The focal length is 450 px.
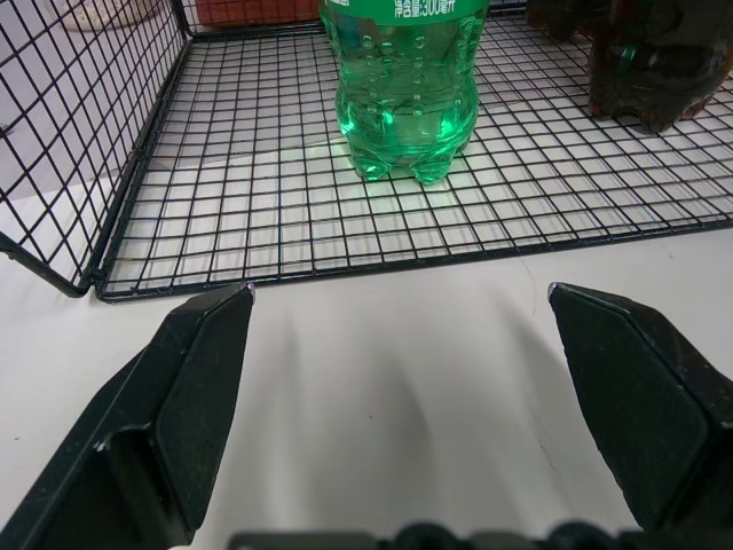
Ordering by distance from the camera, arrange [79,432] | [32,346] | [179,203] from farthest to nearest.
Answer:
[179,203]
[32,346]
[79,432]

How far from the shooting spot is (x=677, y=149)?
0.22 meters

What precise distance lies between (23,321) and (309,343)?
104mm

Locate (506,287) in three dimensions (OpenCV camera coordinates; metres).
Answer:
(0.051, 0.004, 0.163)

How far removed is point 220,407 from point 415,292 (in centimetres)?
9.5

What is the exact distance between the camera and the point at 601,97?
22.0cm

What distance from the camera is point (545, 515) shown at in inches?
4.33

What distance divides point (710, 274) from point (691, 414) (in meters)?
0.13

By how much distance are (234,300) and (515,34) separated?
33.2cm

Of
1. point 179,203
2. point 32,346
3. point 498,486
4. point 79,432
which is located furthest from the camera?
point 179,203

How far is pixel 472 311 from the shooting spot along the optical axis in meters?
0.16

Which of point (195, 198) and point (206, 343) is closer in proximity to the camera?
point (206, 343)

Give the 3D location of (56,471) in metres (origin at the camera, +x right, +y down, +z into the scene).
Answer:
(-0.038, 0.024, 0.055)

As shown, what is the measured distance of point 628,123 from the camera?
237 mm

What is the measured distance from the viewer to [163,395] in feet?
0.20

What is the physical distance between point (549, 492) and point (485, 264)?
0.08 meters

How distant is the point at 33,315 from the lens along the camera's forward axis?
0.16 meters

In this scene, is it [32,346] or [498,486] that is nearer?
[498,486]

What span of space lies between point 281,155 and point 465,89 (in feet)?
0.33

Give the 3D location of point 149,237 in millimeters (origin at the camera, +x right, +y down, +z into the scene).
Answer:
(-90, -16, 187)

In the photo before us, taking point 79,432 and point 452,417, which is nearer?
point 79,432

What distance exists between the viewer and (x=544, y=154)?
8.78 inches

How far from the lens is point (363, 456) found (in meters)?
0.12
